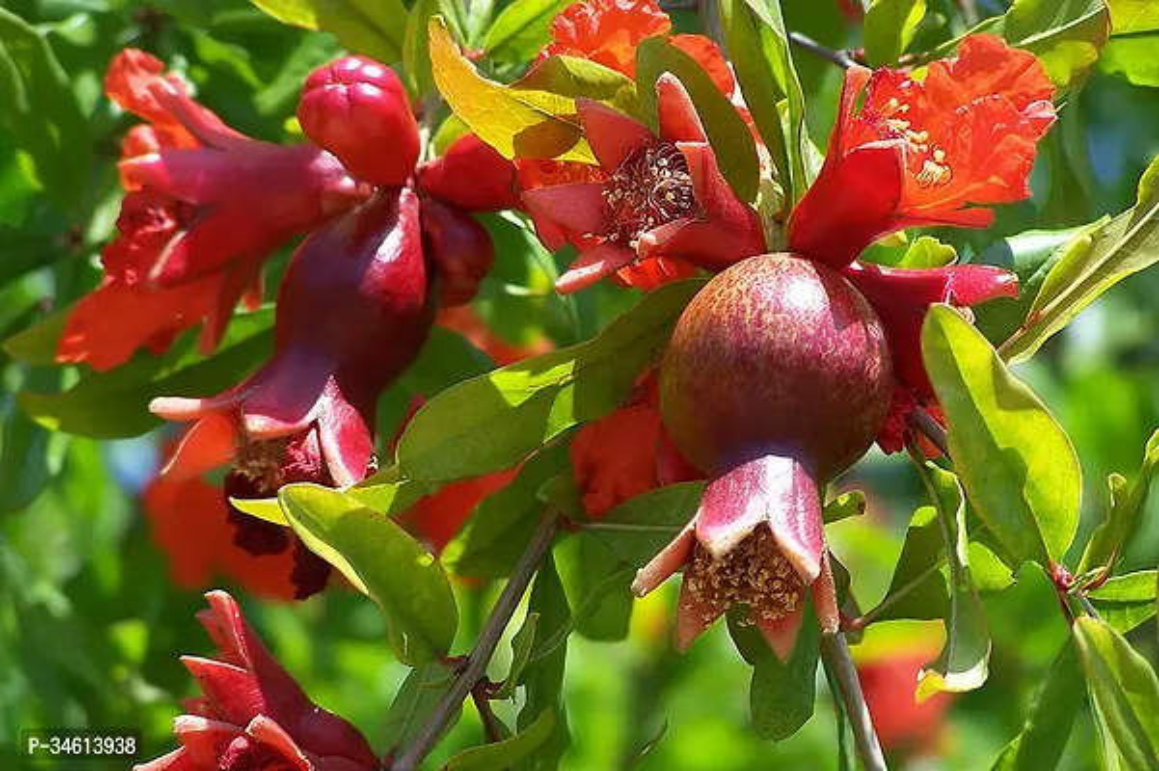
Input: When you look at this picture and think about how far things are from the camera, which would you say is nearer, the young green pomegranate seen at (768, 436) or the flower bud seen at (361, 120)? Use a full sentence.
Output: Of the young green pomegranate seen at (768, 436) and the flower bud seen at (361, 120), the one in front from the camera's view is the young green pomegranate.
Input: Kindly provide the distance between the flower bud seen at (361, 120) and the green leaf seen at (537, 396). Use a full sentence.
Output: A straight line from the flower bud seen at (361, 120) to the green leaf seen at (537, 396) would be 6.2cm long.
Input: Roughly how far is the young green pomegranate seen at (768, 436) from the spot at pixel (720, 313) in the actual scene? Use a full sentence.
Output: The distance of the young green pomegranate seen at (768, 436) from the spot at pixel (720, 313) is about 1.9cm.
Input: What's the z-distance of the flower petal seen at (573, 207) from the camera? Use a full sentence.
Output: The camera sees the flower petal seen at (573, 207) at a depth of 42.3cm.
